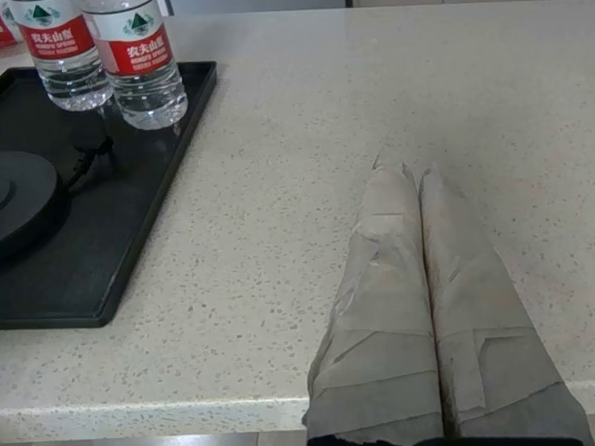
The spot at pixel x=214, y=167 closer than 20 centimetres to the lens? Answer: no
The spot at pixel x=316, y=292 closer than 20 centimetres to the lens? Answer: no
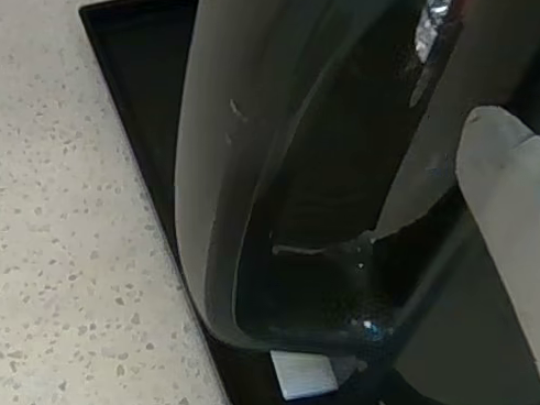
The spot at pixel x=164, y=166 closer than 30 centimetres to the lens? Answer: no
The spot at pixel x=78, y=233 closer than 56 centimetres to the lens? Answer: yes
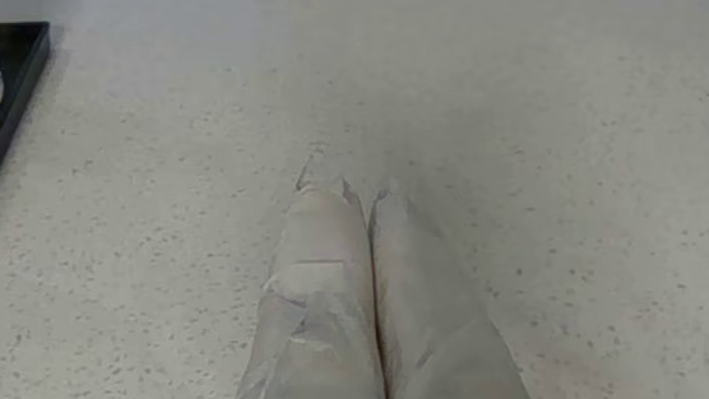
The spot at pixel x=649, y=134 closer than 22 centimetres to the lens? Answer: no
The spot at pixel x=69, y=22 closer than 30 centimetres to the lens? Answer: no
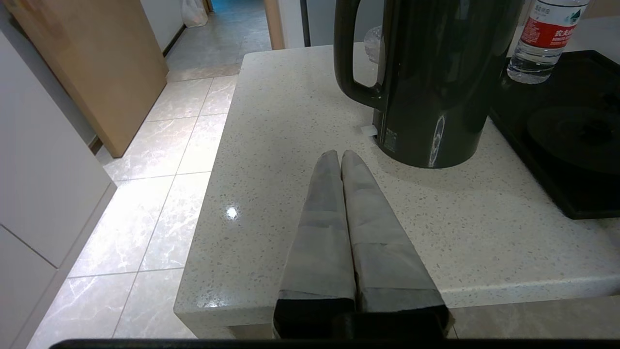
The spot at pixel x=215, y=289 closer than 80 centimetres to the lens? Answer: yes
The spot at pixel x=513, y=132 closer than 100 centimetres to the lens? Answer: yes
